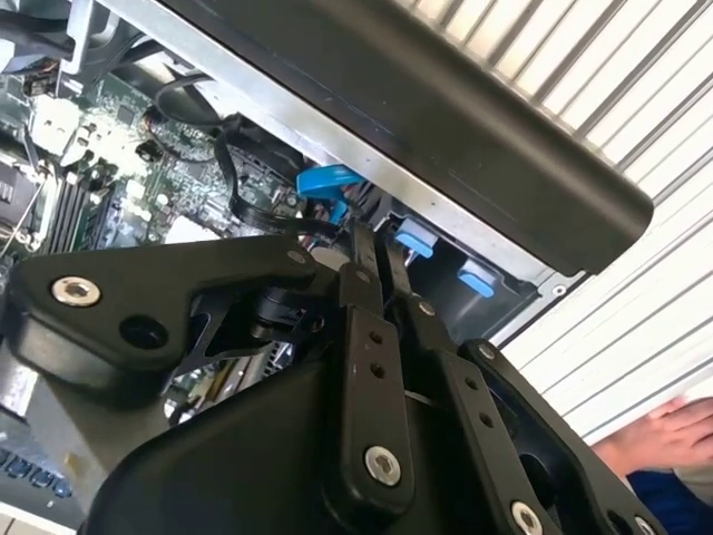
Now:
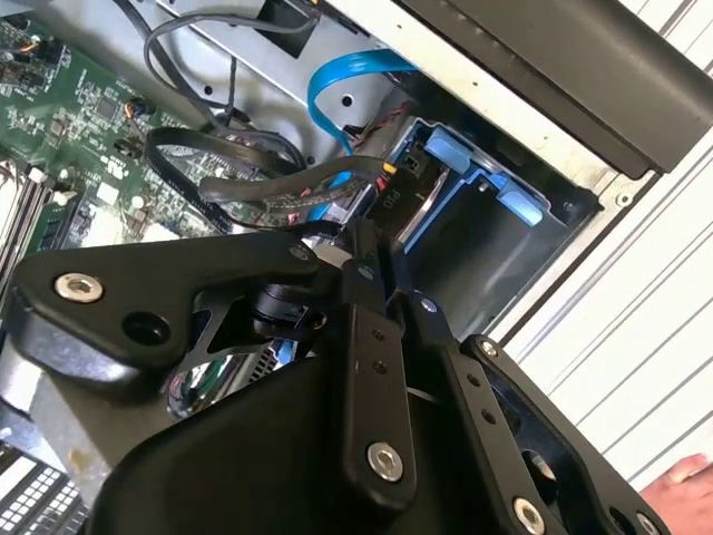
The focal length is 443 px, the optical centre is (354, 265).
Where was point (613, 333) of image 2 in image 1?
[595, 312]
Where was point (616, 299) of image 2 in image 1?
[600, 284]
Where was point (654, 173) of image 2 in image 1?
[584, 273]
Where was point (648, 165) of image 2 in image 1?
[579, 268]
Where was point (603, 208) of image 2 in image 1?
[541, 296]
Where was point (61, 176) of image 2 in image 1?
[93, 176]
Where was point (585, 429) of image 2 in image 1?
[564, 386]
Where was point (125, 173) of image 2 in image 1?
[149, 171]
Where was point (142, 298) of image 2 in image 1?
on the gripper
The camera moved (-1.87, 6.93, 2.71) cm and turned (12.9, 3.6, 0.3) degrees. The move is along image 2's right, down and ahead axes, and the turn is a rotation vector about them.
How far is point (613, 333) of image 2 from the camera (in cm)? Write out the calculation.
Same point in image 1: (595, 312)
Lens distortion: small
Without the rotation = (595, 312) rotated by (-12.9, -3.6, -0.3) degrees = (571, 413)
Disparity in y = 413 - 333 = 80 px
Pixels from centre = 413 - 265 = 148 px
Depth = (focal length * move down - pixels from centre * move ahead) / disparity = (443 * 6.93 - 148 * 2.71) / 80 = (3069.99 - 401.08) / 80 = 2668.91 / 80 = 33.4 cm
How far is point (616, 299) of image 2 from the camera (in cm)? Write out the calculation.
Same point in image 1: (600, 284)
Lens distortion: small
Without the rotation = (600, 284) rotated by (-12.9, -3.6, -0.3) degrees = (573, 383)
Disparity in y = 383 - 299 = 84 px
Pixels from centre = 383 - 265 = 118 px
Depth = (focal length * move down - pixels from centre * move ahead) / disparity = (443 * 6.93 - 118 * 2.71) / 84 = (3069.99 - 319.78) / 84 = 2750.21 / 84 = 32.7 cm
